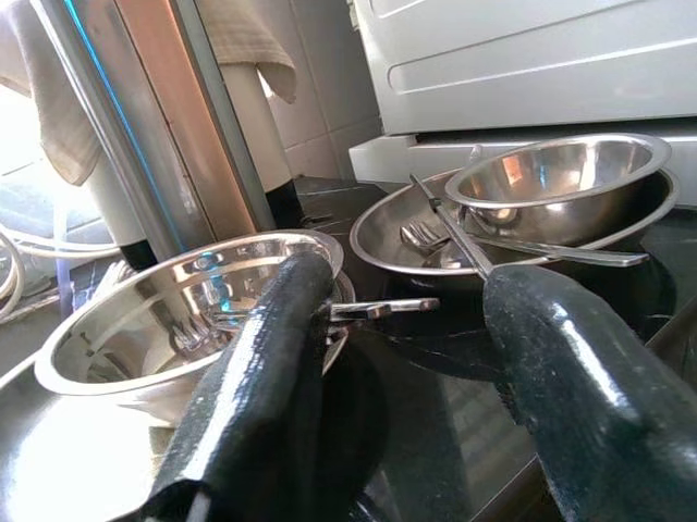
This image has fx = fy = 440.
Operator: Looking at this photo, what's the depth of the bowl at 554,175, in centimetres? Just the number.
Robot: 28.5
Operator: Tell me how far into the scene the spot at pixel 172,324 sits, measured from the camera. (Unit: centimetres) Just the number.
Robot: 24.4
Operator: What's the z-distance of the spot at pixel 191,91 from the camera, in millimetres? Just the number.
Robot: 341
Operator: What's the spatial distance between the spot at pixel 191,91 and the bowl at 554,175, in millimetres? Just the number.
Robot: 276
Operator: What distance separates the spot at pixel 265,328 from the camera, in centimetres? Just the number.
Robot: 6.7
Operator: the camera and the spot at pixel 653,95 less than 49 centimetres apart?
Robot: yep
